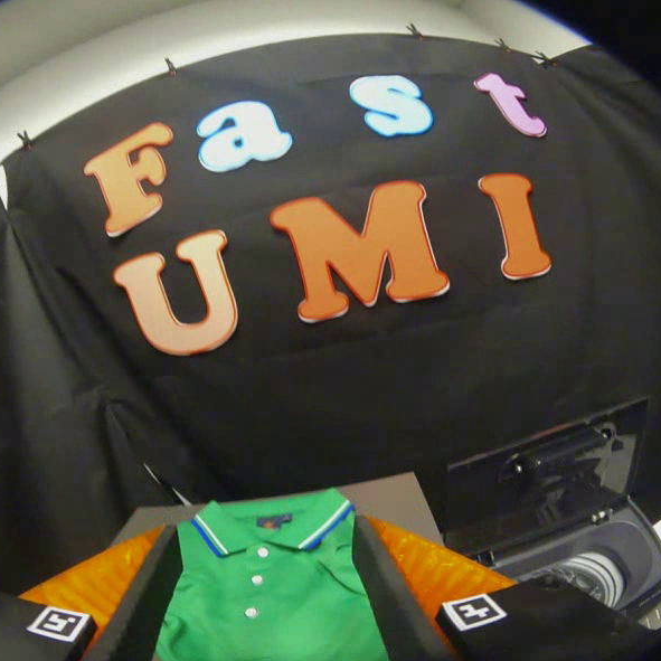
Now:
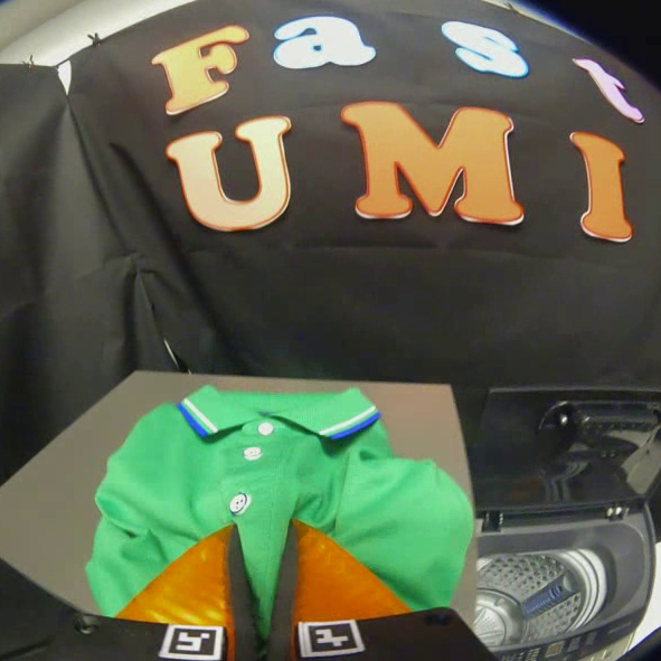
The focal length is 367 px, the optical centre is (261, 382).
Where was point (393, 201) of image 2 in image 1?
[331, 301]
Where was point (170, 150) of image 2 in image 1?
[117, 276]
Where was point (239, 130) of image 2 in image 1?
[179, 249]
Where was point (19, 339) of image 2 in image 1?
[9, 477]
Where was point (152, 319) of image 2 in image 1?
[128, 445]
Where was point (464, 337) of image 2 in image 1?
[422, 408]
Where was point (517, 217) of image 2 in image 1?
[443, 286]
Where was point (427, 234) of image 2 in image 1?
[367, 324]
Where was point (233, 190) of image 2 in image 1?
[183, 313]
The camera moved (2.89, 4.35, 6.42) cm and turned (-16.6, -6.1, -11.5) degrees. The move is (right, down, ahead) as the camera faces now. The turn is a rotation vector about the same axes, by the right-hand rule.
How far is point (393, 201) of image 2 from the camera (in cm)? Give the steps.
Match in image 1: (331, 301)
Lens distortion: too large to triangulate
Depth by eye ≈ 67.5 cm
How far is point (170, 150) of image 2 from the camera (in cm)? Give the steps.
Match in image 1: (117, 276)
Lens distortion: too large to triangulate
Depth by eye ≈ 76.0 cm
